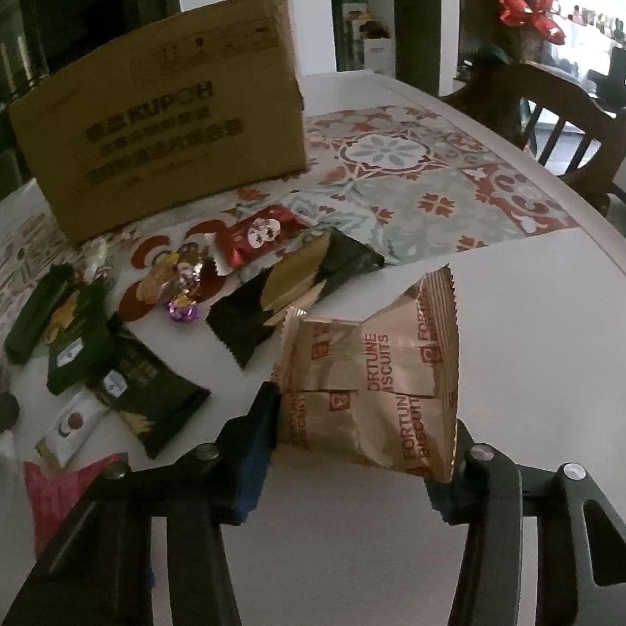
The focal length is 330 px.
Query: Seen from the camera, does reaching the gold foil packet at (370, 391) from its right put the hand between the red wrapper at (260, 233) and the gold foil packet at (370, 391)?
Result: no
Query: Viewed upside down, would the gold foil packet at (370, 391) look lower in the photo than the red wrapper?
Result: no
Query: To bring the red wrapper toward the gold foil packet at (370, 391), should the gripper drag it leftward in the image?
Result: no
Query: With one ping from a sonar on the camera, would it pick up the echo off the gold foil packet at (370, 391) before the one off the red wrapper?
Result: yes
